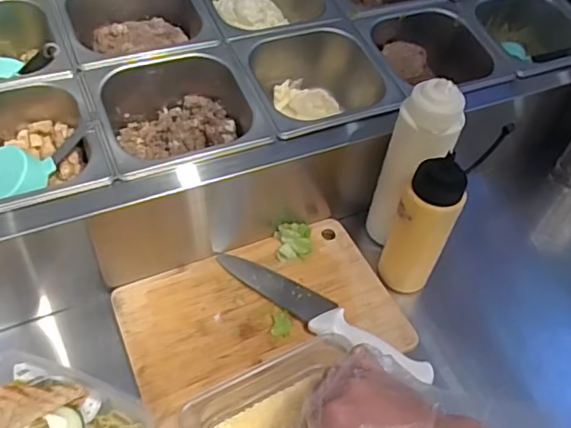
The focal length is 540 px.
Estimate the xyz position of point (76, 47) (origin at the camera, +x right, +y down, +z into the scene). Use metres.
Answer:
(-0.241, -0.193, 0.619)

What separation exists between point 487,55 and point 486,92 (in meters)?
0.052

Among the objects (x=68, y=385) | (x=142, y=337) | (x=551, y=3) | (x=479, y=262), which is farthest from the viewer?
(x=479, y=262)

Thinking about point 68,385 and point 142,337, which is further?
point 142,337

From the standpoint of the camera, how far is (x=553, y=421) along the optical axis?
2.023 m

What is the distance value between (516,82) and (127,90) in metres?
0.496

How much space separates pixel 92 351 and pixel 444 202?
1.456ft

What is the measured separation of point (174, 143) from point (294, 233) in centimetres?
18.2

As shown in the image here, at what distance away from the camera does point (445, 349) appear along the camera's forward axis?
2442mm

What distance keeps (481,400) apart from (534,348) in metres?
0.411

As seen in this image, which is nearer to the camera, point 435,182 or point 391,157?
point 435,182

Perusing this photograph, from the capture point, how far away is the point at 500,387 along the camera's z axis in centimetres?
223.1

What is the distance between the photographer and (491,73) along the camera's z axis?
0.719 metres

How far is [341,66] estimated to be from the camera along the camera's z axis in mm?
718

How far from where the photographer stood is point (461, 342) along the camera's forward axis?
7.744ft

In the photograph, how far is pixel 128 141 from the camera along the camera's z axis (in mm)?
650

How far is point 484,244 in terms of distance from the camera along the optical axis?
207.7 centimetres

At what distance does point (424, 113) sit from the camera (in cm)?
55.0

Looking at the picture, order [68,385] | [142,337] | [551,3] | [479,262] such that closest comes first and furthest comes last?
[68,385] → [142,337] → [551,3] → [479,262]

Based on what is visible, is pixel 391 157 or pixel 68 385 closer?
pixel 68 385

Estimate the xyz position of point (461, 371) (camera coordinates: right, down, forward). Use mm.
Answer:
(785, 703, 2398)

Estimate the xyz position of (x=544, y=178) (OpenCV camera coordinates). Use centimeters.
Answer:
(41.0, -5.6, 84.9)

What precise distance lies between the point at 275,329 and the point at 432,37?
0.486m
